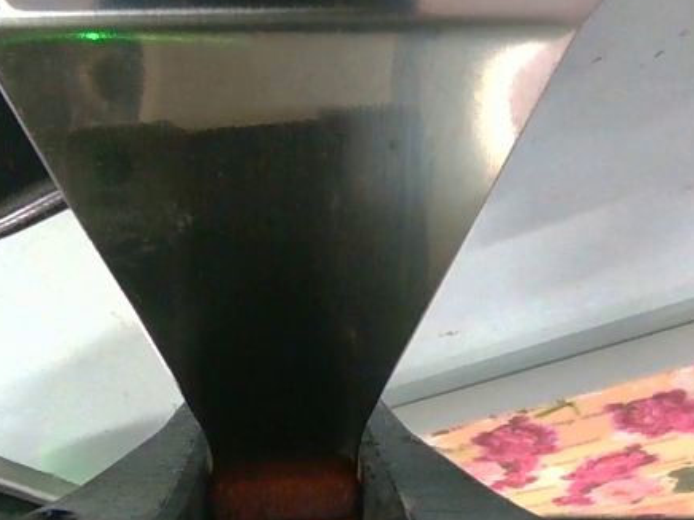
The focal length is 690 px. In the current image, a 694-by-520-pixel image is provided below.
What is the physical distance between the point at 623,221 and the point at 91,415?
0.17 metres

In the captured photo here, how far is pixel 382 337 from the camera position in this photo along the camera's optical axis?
0.281 ft

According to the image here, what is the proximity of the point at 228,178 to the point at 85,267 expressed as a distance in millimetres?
105

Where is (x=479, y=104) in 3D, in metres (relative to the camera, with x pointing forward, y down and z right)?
(0.068, -0.015, 0.013)

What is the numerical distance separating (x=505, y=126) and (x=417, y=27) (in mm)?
14

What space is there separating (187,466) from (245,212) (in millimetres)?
39

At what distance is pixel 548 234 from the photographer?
16.4 cm

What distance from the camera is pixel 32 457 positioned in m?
0.25

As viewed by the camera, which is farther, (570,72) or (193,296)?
(570,72)

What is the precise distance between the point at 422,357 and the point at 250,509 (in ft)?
0.38

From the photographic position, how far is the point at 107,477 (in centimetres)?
8.6

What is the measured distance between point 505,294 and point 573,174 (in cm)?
4.4

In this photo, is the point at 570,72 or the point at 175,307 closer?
the point at 175,307

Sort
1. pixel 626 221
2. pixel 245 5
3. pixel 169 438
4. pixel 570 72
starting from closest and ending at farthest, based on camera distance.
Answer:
pixel 245 5, pixel 169 438, pixel 570 72, pixel 626 221

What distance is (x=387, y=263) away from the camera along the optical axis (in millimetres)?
78

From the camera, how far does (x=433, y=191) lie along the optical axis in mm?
73

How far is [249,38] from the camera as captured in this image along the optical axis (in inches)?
2.41

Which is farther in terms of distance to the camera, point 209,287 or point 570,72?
point 570,72

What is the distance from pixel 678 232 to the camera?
16.7 cm

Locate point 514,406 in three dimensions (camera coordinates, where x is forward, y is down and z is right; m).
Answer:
(0.218, 0.046, 0.052)

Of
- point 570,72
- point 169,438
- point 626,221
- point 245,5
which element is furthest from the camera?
point 626,221

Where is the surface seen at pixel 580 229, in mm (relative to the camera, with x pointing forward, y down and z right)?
(163, -7, 53)

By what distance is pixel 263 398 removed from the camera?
0.292 ft
